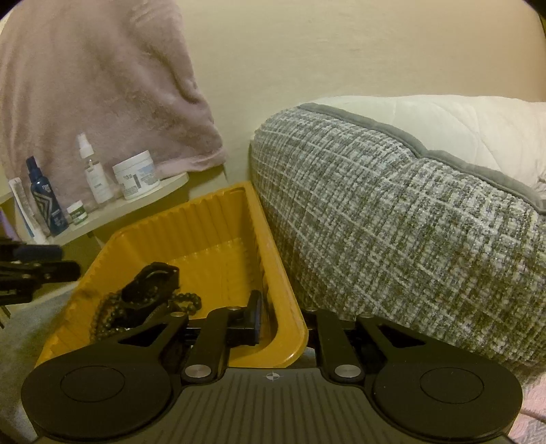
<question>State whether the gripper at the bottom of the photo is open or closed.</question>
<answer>The gripper looks closed, or nearly so, with its fingers close together.</answer>
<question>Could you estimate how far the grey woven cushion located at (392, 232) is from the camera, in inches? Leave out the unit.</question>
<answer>5.0</answer>
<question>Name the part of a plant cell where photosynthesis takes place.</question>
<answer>The chloroplast</answer>
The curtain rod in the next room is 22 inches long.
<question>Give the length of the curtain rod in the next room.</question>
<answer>The curtain rod is 22 inches long.</answer>
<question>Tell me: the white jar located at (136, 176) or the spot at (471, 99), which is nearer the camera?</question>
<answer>white jar located at (136, 176)</answer>
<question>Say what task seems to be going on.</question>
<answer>The gripper seems to be handling dark items in a bin, either putting them in or taking them out.</answer>
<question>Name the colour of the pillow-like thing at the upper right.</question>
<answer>The pillow-like thing at the upper right is white.</answer>
